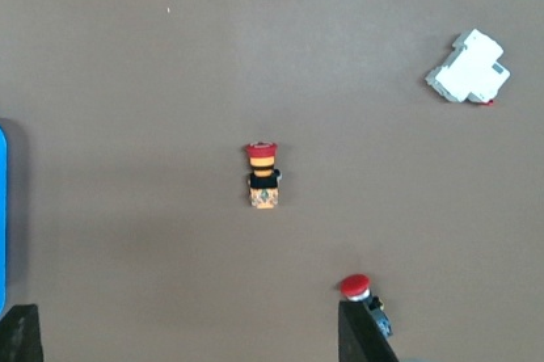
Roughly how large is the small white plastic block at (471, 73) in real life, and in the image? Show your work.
Physical size ~ 8.4 cm
Endpoints: (450, 100), (496, 43)
Size in pixels = sqrt((496 - 450)**2 + (100 - 43)**2) = 73 px
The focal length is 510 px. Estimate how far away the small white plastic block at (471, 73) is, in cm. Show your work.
Distance from the camera = focal length * physical size / size in pixels = 510 * 8.4 / 73 = 58.7 cm
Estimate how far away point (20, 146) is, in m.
0.648
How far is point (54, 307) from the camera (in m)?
0.661
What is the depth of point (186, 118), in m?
0.637
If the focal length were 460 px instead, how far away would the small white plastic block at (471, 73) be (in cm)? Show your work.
Distance from the camera = focal length * physical size / size in pixels = 460 * 8.4 / 73 = 52.9 cm
